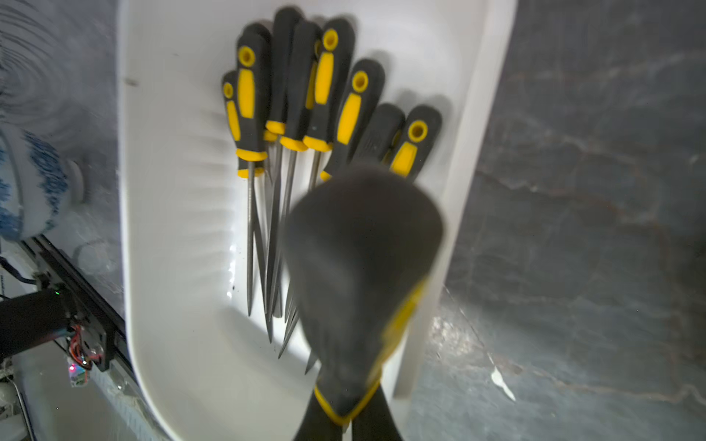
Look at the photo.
From the lens, the spot at pixel x=120, y=256 is about 27.9 centimeters away.
The range from the camera to the spot at pixel x=185, y=269 is 16.9 centimeters.
Relative to the camera, the spot at pixel x=541, y=85 sits at a depth of 10.4 centimeters.
Seen from the camera, the spot at pixel x=183, y=305 lies further off than the spot at pixel x=430, y=46 by about 5.3 centimeters.
